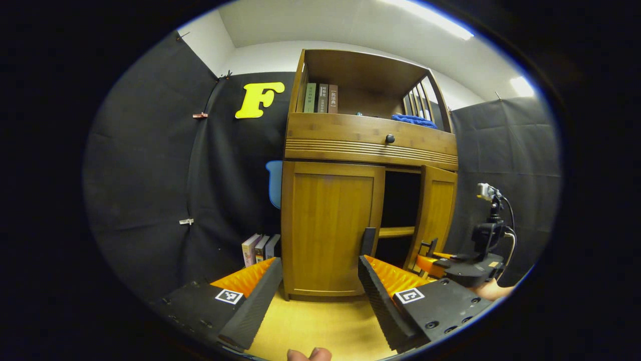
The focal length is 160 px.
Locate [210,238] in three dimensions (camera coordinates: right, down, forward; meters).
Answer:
(-0.699, 0.399, 0.800)

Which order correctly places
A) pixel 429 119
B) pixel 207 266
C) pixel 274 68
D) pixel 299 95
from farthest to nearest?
pixel 274 68
pixel 207 266
pixel 429 119
pixel 299 95

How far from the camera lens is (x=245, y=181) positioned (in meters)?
0.829

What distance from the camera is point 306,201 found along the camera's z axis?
42.3 cm

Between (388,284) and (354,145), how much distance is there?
0.379m

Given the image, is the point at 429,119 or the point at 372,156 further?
the point at 429,119

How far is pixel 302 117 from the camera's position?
413 millimetres

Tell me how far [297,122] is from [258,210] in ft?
2.073

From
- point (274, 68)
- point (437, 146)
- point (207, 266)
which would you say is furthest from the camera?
point (274, 68)

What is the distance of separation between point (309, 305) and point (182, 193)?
0.897 m

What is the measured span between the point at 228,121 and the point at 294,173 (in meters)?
0.735

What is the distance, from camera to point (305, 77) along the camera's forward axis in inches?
21.24

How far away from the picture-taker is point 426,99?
1.645 ft

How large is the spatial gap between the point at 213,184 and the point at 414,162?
39.05 inches

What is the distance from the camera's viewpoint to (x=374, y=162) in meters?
0.405

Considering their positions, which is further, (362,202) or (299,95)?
(299,95)

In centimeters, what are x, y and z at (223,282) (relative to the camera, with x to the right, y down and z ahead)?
(-6.9, 8.1, 7.9)

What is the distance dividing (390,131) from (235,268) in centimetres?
123.8

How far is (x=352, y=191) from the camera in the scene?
0.419 metres

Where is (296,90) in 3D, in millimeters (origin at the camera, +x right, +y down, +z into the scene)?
(-75, -350, 443)

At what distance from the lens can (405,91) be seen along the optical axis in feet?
2.200

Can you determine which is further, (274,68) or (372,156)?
(274,68)

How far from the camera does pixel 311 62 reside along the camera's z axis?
53.7 centimetres
